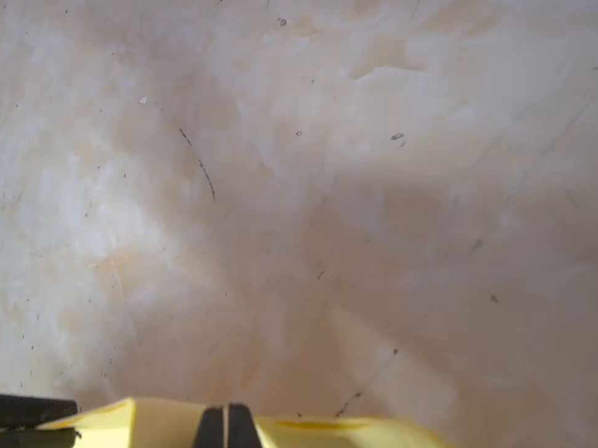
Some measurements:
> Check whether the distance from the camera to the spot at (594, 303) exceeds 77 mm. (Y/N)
Y
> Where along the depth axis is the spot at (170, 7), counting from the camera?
23.1 cm
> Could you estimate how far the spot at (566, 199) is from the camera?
13.4 cm
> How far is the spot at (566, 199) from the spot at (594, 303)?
2.7 cm
